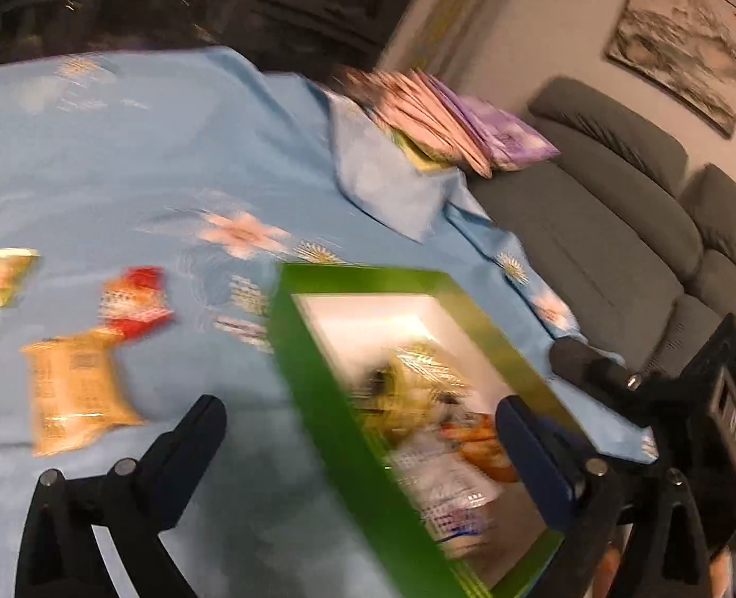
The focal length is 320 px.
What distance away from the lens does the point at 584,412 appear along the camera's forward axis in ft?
1.308

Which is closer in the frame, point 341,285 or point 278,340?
point 278,340

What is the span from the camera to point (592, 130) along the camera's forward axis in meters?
0.693

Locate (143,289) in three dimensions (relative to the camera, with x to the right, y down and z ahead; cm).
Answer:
(-18.8, -0.9, 22.3)

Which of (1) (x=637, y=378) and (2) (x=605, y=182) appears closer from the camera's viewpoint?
(1) (x=637, y=378)

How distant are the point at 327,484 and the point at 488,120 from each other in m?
0.908

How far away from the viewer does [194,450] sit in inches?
3.03

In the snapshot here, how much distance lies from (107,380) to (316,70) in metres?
1.399

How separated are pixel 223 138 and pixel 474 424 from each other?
1.794 feet

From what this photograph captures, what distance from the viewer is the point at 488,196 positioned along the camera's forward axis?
27.92 inches

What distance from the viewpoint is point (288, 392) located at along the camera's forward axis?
0.758ft

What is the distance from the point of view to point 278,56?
0.963m

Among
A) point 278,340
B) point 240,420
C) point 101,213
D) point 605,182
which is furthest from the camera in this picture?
point 605,182

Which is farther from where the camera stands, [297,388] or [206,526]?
[297,388]

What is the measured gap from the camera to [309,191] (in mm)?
559

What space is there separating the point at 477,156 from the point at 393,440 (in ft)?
2.168

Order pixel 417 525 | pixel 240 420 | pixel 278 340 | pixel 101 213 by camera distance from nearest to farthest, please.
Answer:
1. pixel 417 525
2. pixel 240 420
3. pixel 278 340
4. pixel 101 213

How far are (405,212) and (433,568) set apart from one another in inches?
22.30

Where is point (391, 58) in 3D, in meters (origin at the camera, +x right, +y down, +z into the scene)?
(0.105, -1.052, 1.122)

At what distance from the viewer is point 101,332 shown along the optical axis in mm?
173

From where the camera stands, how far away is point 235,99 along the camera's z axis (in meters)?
0.459

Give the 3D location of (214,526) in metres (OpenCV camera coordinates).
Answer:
(-0.087, 0.129, 0.135)

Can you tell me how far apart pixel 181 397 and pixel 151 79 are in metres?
0.523
